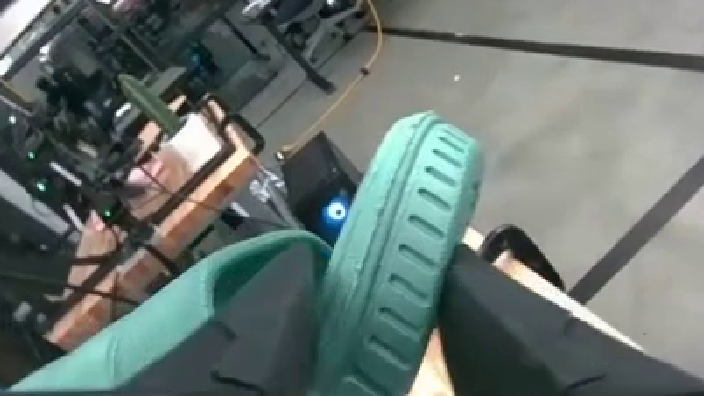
Prompt: What margin of depth does pixel (491,183) have over pixel (578,356) (cm)? Round it.
Response: 216

Prompt: Tell me whether pixel (491,134) is closer to the camera than pixel (454,318). Return a boolean.
Response: false

Prompt: Find the distance between pixel (375,188) and the camera. Answer in cm. Round it.
Response: 10

Prompt: What's the depth to pixel (533,228) (cm)? Round it.
Response: 191

Prompt: Give me the direct distance from pixel (491,134) to pixel (422,118). Answer in cm. Round it.
Response: 245

Prompt: distance camera pixel (422,118)
Answer in cm. Round it.
Response: 10

Prompt: Find the real distance, not the image one, between pixel (533,228) and pixel (375,188). Answer in cm. Round it.
Response: 191

